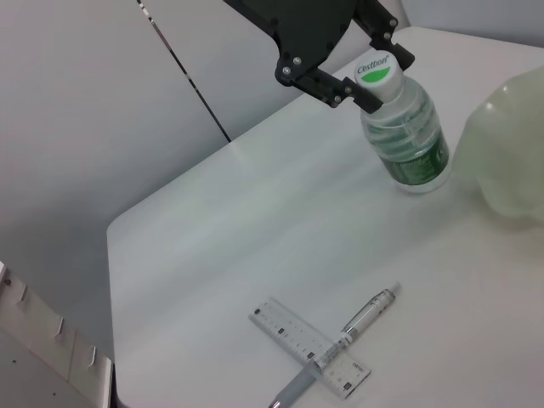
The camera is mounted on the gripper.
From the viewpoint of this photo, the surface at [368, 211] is 52 centimetres away.
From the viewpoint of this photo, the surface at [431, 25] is 80 centimetres away.
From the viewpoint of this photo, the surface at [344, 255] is 49 centimetres away.
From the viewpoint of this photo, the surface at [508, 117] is 46 centimetres away.
